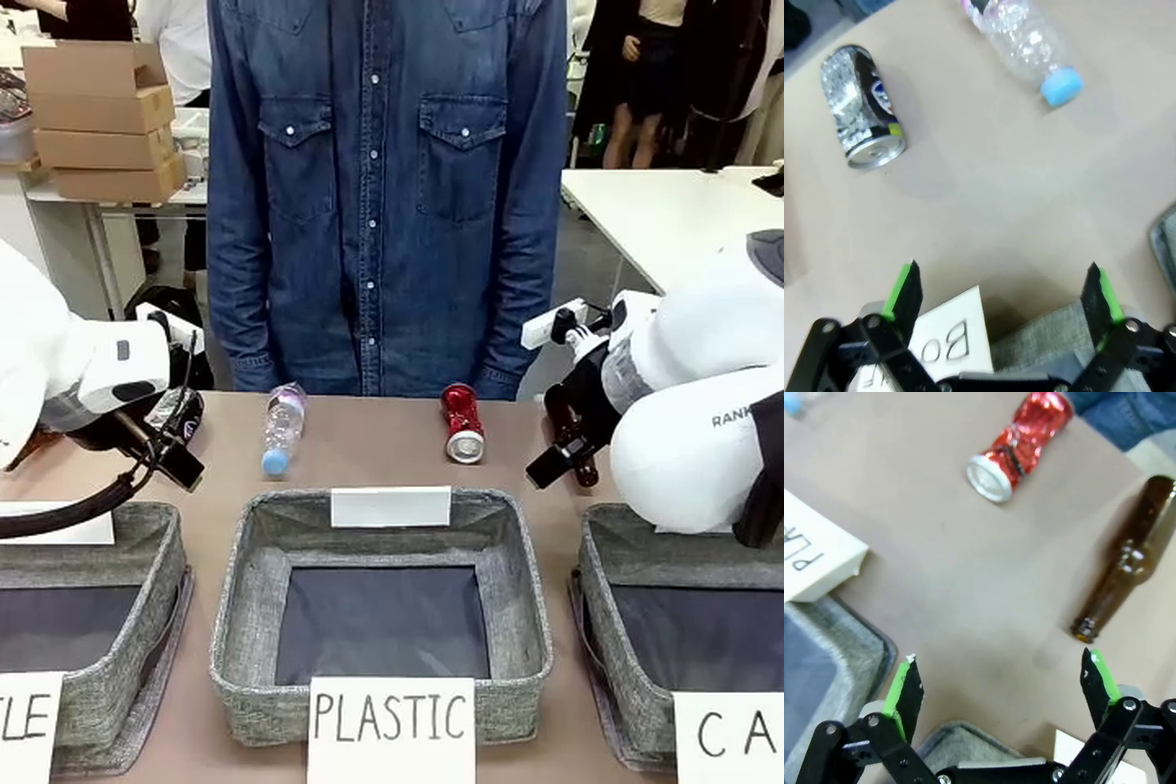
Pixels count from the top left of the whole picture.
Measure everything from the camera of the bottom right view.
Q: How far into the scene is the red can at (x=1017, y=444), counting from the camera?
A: I'd say 0.244 meters.
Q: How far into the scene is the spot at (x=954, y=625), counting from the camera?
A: I'd say 0.263 meters.
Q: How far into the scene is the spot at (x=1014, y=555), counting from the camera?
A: I'd say 0.275 meters.
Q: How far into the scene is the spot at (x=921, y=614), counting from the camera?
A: I'd say 0.261 meters.
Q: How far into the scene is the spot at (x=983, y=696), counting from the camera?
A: I'd say 0.259 meters.
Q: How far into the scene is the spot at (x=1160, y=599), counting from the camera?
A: I'd say 0.286 meters.
